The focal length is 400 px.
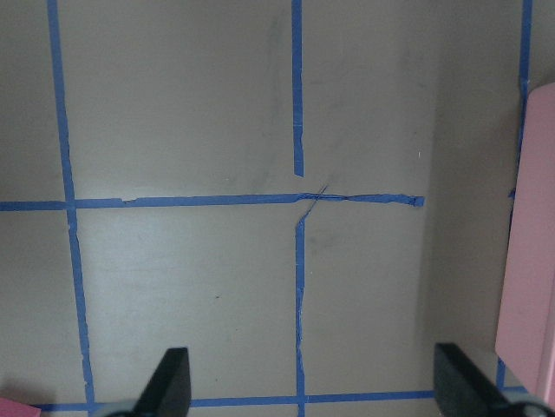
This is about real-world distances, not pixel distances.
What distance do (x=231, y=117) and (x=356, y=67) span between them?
138 mm

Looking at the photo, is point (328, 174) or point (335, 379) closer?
point (328, 174)

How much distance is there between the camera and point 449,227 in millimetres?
440

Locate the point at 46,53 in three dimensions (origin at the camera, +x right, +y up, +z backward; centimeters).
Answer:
(-23.2, 15.6, -40.0)

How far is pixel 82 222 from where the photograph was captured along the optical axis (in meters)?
0.429

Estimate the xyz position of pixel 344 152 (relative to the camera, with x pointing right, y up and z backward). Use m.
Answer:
(0.070, 0.060, -0.424)

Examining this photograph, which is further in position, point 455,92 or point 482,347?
point 482,347

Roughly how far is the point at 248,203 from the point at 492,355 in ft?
1.095

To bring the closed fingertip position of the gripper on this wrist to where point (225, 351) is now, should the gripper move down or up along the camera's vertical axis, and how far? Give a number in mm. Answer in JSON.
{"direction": "down", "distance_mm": 103}

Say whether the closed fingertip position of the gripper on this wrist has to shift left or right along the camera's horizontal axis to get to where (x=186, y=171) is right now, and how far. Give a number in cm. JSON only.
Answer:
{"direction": "left", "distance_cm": 10.8}

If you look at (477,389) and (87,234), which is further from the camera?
(87,234)

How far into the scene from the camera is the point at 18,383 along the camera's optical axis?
0.457 meters

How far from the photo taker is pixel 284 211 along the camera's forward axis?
0.432m

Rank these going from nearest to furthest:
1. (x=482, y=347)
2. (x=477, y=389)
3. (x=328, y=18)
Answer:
1. (x=477, y=389)
2. (x=328, y=18)
3. (x=482, y=347)

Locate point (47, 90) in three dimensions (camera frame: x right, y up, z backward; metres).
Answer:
(-0.234, 0.120, -0.406)

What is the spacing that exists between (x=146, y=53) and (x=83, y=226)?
0.191 metres

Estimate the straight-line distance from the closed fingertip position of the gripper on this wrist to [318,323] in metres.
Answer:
0.304

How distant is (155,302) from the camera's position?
445 millimetres

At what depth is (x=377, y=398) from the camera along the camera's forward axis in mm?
471

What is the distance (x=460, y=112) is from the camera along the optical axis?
16.53 inches

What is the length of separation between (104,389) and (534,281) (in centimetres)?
47.4

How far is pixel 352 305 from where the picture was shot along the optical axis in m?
0.452

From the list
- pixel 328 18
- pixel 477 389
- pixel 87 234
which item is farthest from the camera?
pixel 87 234

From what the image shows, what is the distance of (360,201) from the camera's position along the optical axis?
0.433m

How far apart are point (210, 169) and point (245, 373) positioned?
0.773 ft

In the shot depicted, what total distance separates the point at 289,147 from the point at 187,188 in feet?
0.378

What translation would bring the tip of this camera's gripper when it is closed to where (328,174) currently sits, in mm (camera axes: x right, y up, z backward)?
(40, 95, -267)
